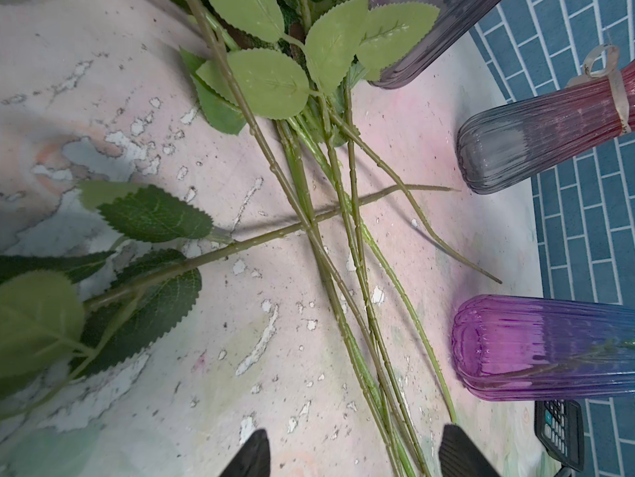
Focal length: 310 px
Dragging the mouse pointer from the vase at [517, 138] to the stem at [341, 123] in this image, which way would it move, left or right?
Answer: left
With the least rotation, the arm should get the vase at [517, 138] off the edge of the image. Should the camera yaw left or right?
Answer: left
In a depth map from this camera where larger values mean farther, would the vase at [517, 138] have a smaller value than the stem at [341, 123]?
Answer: no
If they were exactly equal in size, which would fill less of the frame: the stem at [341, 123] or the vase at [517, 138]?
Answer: the vase
